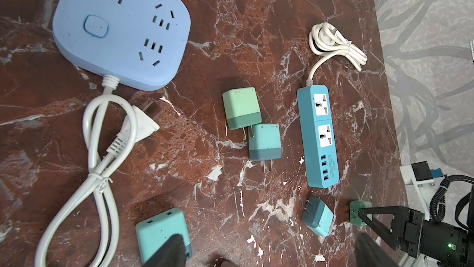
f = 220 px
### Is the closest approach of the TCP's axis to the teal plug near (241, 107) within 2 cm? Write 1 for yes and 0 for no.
0

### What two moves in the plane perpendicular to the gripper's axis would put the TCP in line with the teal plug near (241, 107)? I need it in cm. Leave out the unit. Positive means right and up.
(-3.3, -2.5)

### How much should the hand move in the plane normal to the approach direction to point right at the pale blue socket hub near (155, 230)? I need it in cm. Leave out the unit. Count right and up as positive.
(-10.4, -8.9)

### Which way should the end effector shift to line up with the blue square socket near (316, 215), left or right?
right

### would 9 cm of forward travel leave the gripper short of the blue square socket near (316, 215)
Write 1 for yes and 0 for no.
1

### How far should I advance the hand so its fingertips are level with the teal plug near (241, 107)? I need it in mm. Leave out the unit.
195

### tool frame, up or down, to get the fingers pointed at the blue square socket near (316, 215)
down

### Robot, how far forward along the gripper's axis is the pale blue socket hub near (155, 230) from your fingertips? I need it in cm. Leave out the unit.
8.1

